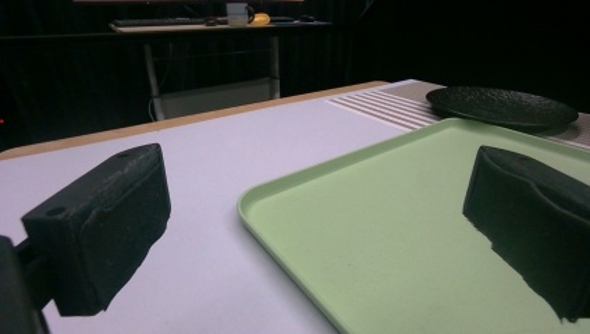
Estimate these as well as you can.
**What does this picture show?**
A robot gripper's two dark fingers reach over a white table that holds a light green tray and a round black plate.

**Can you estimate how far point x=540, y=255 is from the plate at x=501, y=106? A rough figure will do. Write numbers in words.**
twenty-one inches

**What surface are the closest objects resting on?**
A white tabletop

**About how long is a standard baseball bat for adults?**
An adult baseball bat is usually about 84 centimetres, or 33 inches, long.

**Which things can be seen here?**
There are two dark gripper fingers, a light green tray, a black plate, a striped mat, and a desk with a mug in the background.

